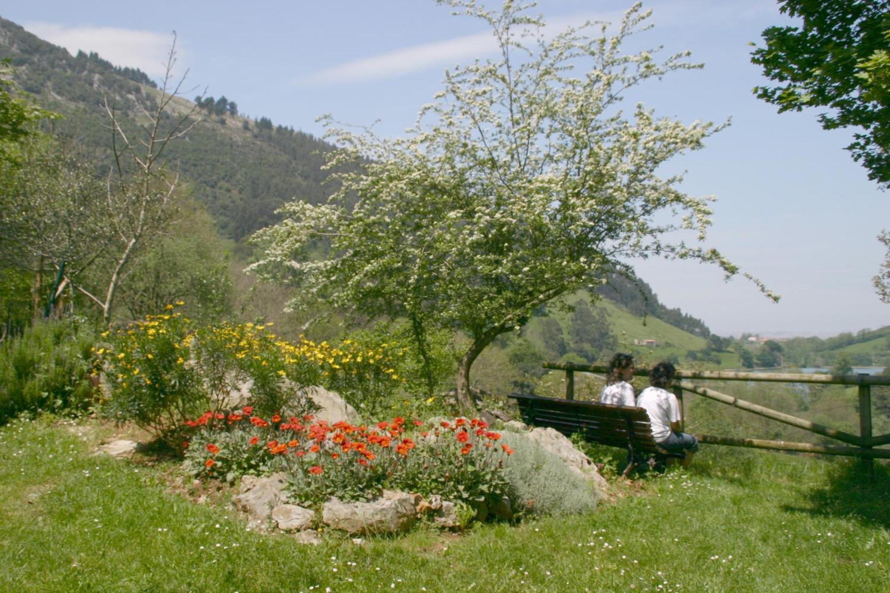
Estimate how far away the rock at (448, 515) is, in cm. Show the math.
Edges: (447, 501), (447, 529)
Physical size ≈ 21.2 cm
Apparent size = 529 − 501 = 28 px
Focal length ≈ 650 px
Distance = focal length × physical size ÷ apparent size = 650 × 21.2 ÷ 28 = 492.1 cm
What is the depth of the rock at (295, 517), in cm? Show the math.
Edges: (271, 517), (315, 517)
Physical size ≈ 30.8 cm
Apparent size = 315 − 271 = 44 px
Distance = focal length × physical size ÷ apparent size = 650 × 30.8 ÷ 44 = 455.0 cm
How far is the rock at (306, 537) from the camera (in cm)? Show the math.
Edges: (294, 535), (321, 538)
Physical size ≈ 18.5 cm
Apparent size = √((321 − 294)² + (538 − 535)²) = 27 px
Distance = focal length × physical size ÷ apparent size = 650 × 18.5 ÷ 27 = 445.4 cm
